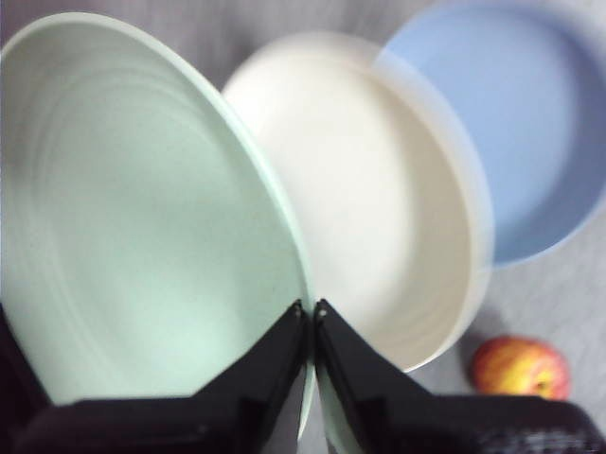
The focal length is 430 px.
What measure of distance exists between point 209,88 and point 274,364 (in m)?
0.084

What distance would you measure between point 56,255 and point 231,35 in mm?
271

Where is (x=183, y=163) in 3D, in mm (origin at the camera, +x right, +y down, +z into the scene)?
(-45, -23, 153)

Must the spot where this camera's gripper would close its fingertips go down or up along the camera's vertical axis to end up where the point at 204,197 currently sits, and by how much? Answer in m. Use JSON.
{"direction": "up", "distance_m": 0.038}

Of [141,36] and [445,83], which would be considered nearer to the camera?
[141,36]

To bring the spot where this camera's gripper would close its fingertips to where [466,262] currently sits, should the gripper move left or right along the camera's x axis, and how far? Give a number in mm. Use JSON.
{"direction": "right", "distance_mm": 78}

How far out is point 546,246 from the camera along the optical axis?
1.047ft

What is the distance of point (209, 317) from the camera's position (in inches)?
6.86

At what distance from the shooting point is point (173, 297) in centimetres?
18.0

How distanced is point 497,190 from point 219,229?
263mm

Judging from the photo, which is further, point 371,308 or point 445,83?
point 445,83

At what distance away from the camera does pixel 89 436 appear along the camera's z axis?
0.052 m

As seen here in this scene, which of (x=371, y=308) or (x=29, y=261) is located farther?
(x=371, y=308)

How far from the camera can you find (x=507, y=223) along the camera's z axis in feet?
1.126

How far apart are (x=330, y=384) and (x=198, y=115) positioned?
94 millimetres

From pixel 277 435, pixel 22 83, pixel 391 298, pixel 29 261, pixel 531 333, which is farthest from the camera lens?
pixel 531 333

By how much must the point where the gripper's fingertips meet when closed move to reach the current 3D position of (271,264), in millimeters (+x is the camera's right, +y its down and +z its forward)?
(-13, -14, 16)

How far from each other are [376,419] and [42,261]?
0.656 ft

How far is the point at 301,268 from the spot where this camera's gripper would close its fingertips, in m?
0.014

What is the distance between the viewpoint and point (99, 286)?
19.8cm

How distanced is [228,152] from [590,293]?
51.0cm

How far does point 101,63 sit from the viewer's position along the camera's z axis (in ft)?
0.476

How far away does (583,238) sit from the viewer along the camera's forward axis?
511 millimetres

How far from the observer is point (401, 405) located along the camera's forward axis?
0.056 metres

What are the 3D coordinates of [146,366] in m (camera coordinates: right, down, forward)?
(-0.074, 0.063, 0.196)

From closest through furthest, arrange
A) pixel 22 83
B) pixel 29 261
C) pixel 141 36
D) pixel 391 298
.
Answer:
pixel 141 36 < pixel 22 83 < pixel 29 261 < pixel 391 298

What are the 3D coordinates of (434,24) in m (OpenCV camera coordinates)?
(0.090, -0.149, 0.315)
